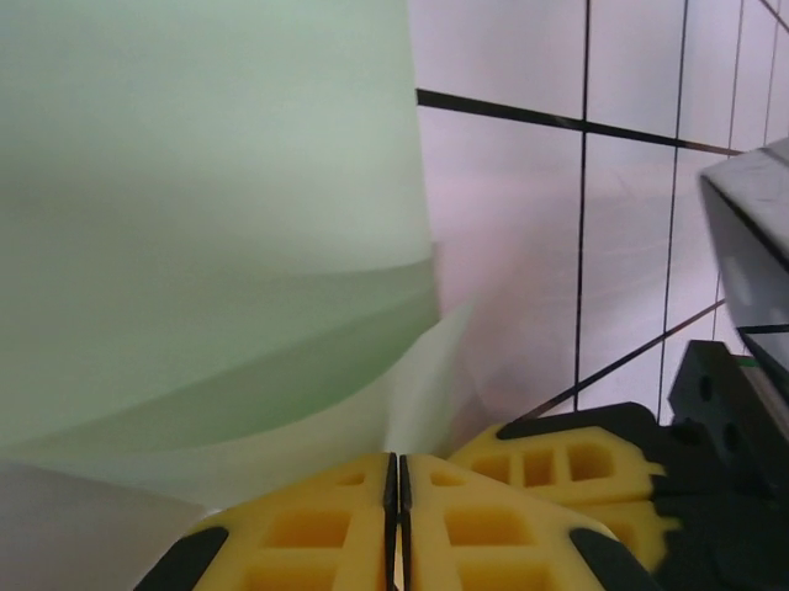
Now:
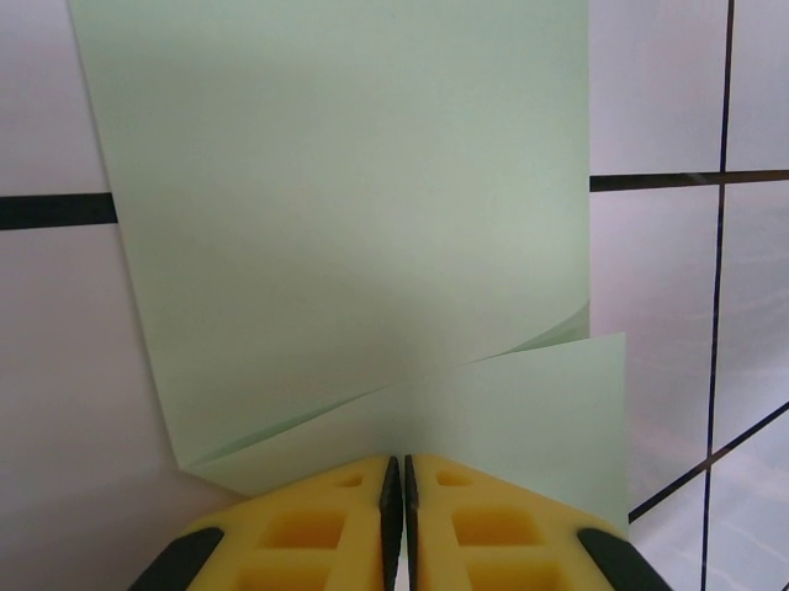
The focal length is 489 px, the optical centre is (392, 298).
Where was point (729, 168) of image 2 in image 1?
[589, 117]
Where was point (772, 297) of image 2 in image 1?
[632, 248]
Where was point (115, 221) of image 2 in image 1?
out of view
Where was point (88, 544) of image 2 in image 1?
out of view
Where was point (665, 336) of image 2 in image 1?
[531, 268]
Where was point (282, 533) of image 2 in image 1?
on the gripper
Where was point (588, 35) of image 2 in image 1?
out of view
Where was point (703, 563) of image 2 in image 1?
hidden
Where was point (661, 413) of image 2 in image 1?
[529, 343]
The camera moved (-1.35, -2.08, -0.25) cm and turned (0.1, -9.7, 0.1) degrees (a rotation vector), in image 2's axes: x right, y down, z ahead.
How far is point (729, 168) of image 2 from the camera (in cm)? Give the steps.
Same point in image 1: (589, 117)
Lens distortion: small
Without the rotation = (589, 117) rotated by (-0.1, 9.7, -0.1) degrees = (693, 101)
Disparity in y = 101 - 168 = -67 px
Pixels from centre = 101 - 298 = -197 px
Depth = (focal length · move down - pixels from centre · move ahead) / disparity = (489 · (-2.08) - (-197) · (-0.25)) / (-67) = (-1017.12 - 49.25) / (-67) = -1066.37 / (-67) = 15.9 cm
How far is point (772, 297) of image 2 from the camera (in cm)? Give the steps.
Same point in image 1: (632, 248)
Lens distortion: small
Without the rotation = (632, 248) rotated by (-0.1, 9.7, -0.1) degrees = (745, 243)
Disparity in y = 243 - 297 = -54 px
Pixels from centre = 243 - 298 = -55 px
Depth = (focal length · move down - pixels from centre · move ahead) / disparity = (489 · (-2.08) - (-55) · (-0.25)) / (-54) = (-1017.12 - 13.75) / (-54) = -1030.87 / (-54) = 19.1 cm
